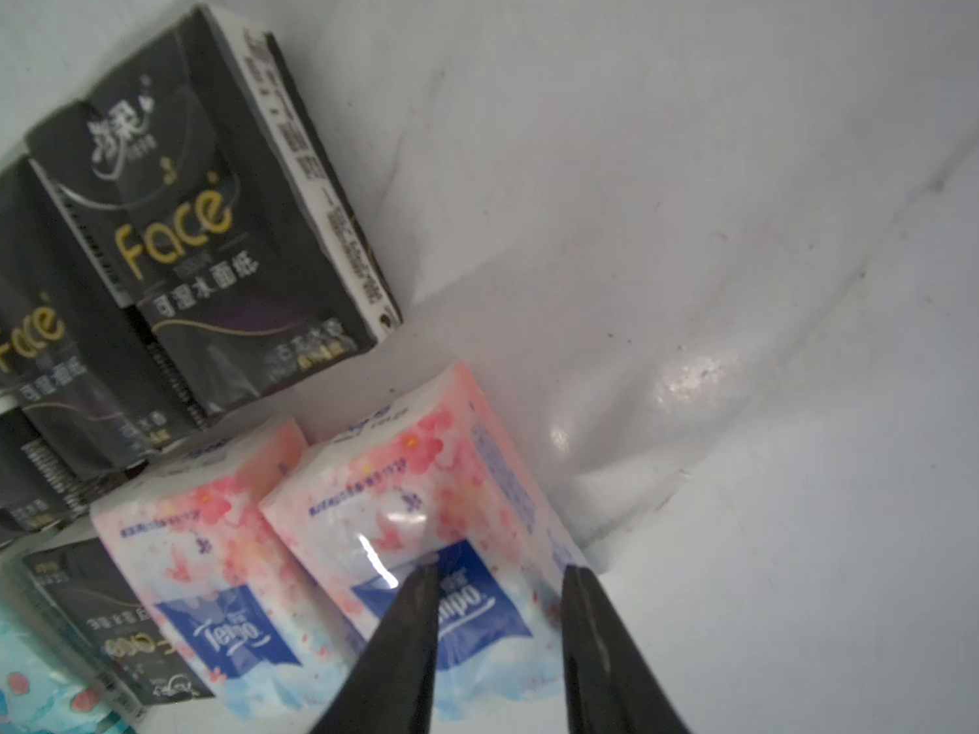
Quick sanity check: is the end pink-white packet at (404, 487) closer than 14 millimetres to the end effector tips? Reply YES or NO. NO.
